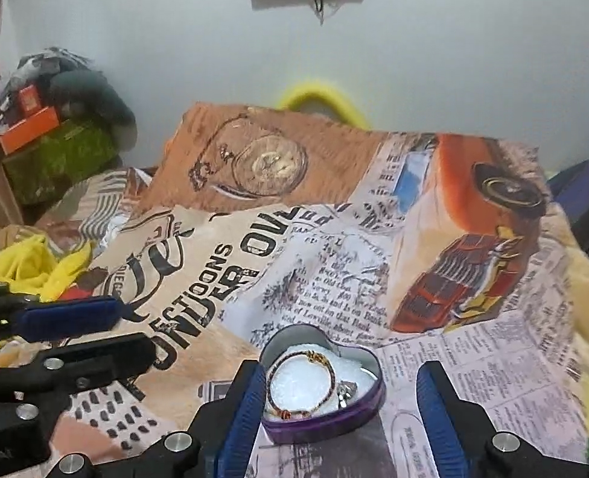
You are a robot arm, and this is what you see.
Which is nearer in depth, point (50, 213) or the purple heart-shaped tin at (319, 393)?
purple heart-shaped tin at (319, 393)
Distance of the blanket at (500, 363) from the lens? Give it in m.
0.269
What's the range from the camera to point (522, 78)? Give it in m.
1.079
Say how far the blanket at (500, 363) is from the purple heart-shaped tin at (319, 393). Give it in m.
0.158
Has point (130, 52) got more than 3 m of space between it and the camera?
No
